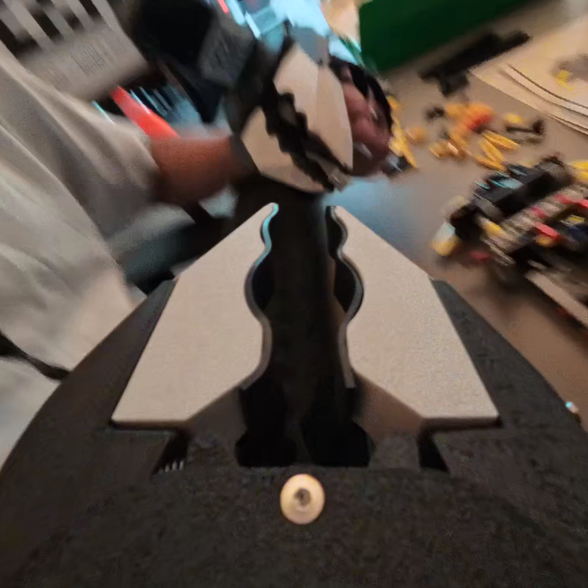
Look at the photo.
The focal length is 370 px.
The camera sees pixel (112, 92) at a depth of 56.3 centimetres.
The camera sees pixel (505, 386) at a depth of 7.0 centimetres.
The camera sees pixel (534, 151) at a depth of 27.2 centimetres.
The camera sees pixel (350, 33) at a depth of 47.9 centimetres.
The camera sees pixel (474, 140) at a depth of 31.3 centimetres.
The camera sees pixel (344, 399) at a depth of 22.1 centimetres.
